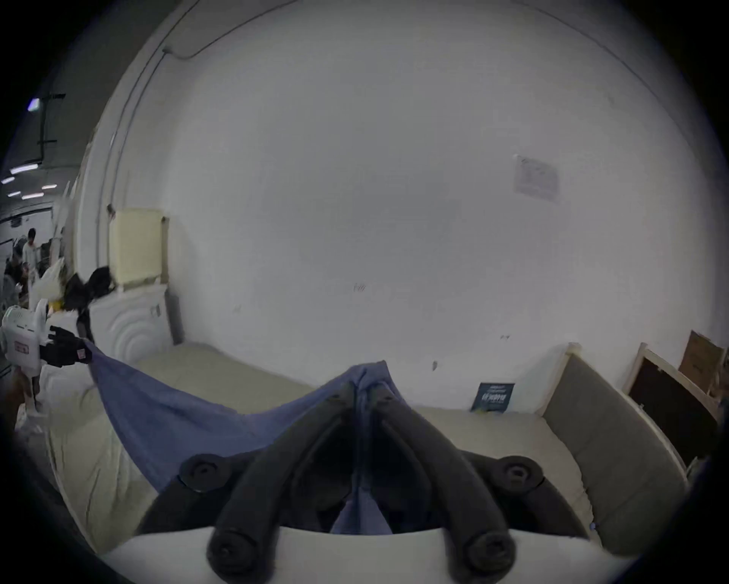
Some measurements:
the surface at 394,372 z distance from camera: 86.1 cm
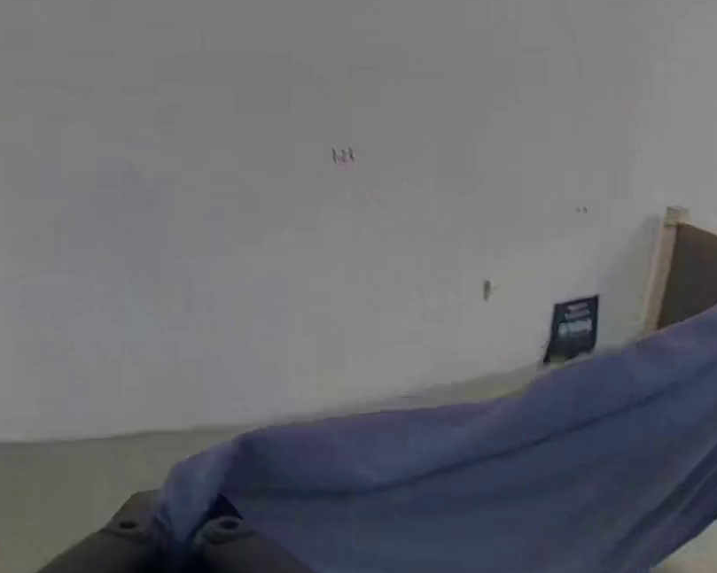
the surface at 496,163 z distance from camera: 98.6 cm
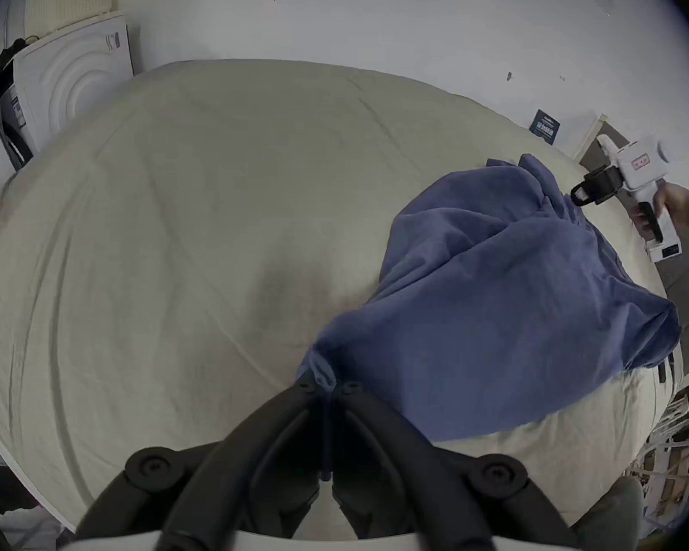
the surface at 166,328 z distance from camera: 11.7 cm
